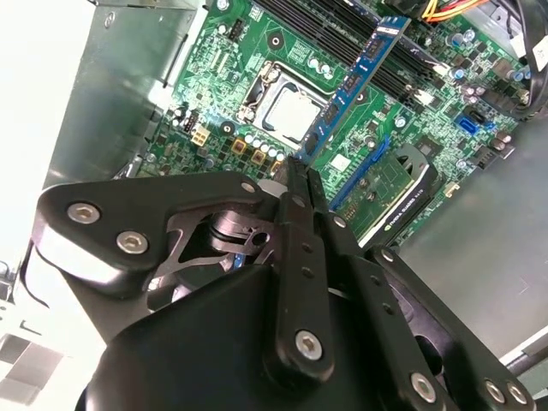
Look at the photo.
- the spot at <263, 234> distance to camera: 12.1 cm
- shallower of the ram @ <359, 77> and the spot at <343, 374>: The spot at <343, 374>
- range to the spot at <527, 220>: 22.2 cm
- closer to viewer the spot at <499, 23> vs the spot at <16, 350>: The spot at <499, 23>
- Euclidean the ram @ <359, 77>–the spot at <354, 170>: 12.7 cm
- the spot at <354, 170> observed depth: 28.7 cm
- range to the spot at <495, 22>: 23.1 cm
